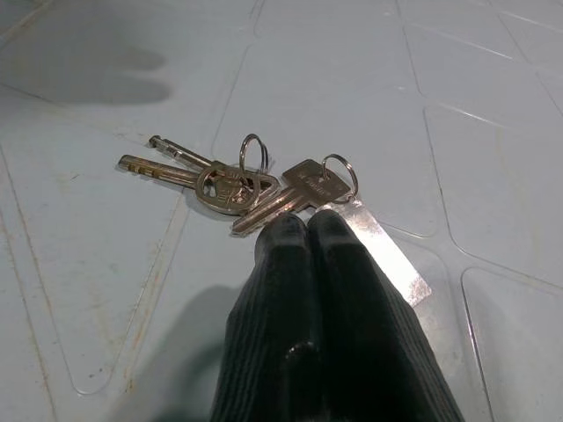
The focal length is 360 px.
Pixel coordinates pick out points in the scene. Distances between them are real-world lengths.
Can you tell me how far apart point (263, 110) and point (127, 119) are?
63 millimetres

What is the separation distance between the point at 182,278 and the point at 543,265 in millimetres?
152

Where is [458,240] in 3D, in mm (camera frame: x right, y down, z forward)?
(77, 15, 154)

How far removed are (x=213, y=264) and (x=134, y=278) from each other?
0.085ft

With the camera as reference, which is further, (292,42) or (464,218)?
(292,42)

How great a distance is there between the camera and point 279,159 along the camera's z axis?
0.524ft

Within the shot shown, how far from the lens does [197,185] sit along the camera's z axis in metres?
0.137

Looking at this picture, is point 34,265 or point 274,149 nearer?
point 34,265

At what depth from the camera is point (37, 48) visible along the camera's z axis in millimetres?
167

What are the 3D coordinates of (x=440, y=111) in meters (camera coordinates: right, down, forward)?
(0.095, -0.057, 0.212)

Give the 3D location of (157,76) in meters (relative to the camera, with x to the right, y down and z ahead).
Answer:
(-0.060, -0.063, 0.174)

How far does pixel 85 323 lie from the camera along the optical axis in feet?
0.343

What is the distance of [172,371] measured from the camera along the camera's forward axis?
10.2 cm

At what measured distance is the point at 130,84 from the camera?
0.166 metres

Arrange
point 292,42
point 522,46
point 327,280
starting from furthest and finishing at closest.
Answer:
1. point 522,46
2. point 292,42
3. point 327,280

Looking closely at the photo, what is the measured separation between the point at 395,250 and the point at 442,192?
0.160 ft

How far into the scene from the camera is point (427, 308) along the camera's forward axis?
0.130 metres

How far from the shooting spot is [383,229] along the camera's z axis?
0.148 m

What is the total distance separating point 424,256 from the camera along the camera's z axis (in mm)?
144

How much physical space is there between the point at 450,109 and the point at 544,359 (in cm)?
14.4

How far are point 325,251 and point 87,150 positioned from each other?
0.365ft

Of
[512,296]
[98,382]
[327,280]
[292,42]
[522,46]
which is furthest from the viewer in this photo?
[522,46]

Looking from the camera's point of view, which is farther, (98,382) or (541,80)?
(541,80)
